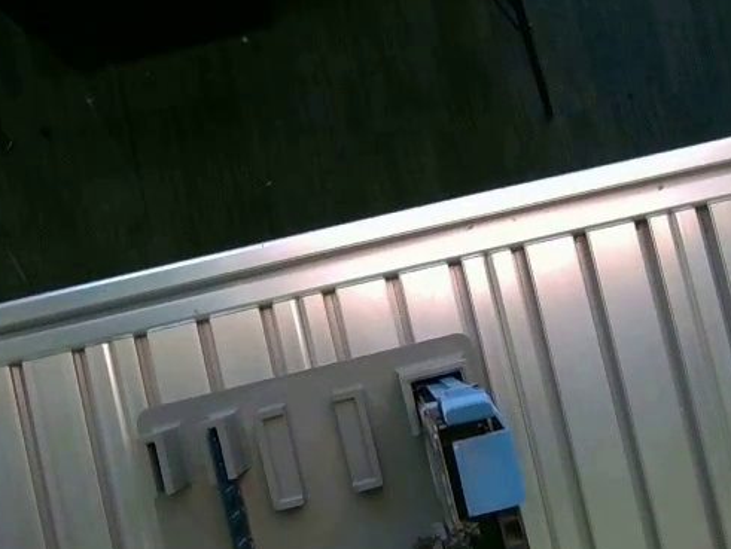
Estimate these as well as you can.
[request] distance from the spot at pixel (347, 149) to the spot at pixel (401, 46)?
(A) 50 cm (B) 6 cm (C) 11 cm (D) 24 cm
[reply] D
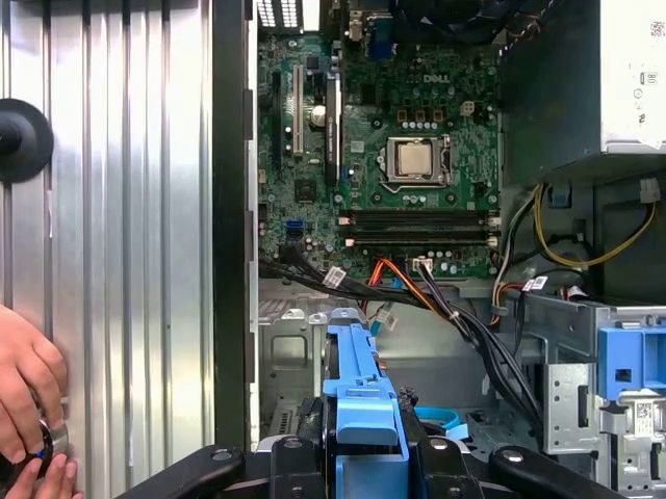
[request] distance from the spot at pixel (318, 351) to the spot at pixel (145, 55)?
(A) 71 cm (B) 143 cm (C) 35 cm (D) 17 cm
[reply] C
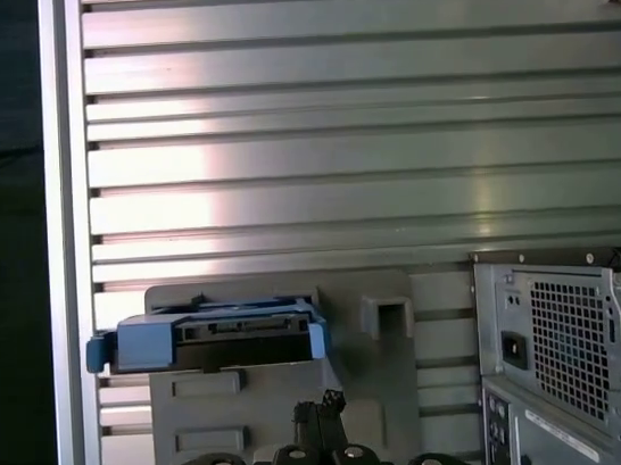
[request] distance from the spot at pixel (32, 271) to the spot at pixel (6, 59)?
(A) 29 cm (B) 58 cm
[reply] B
